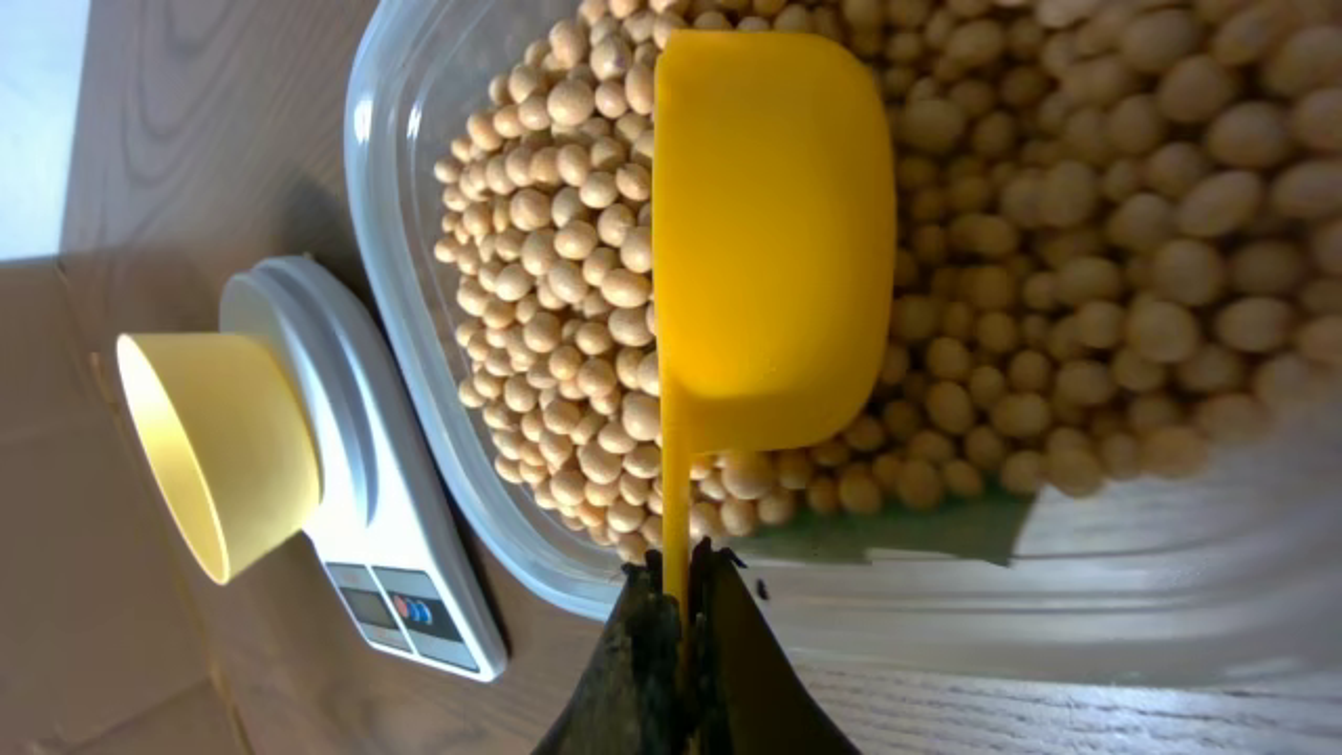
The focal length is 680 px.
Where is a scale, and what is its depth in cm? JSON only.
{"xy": [380, 527], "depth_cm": 32.3}
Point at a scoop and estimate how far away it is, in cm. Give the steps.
Position in the image: (776, 164)
Edges: (657, 328), (885, 328)
Span in pixels = 885 − 657 = 228 px
True span ≈ 3.1 cm
Distance = focal length × true span ÷ span in pixels = 680 × 3.1 ÷ 228 = 9.2 cm
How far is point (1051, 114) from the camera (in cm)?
8.9
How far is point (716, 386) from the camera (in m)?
0.090
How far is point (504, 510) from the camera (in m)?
0.143
